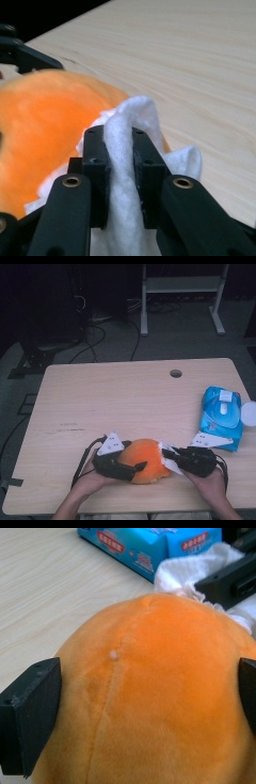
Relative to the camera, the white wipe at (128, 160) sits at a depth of nine centimetres.
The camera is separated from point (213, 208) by six centimetres.
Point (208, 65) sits thirty centimetres from the camera.
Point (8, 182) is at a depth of nine centimetres.
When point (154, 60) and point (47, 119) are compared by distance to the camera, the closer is point (47, 119).
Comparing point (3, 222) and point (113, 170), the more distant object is point (113, 170).
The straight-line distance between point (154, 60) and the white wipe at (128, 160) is twenty-seven centimetres.
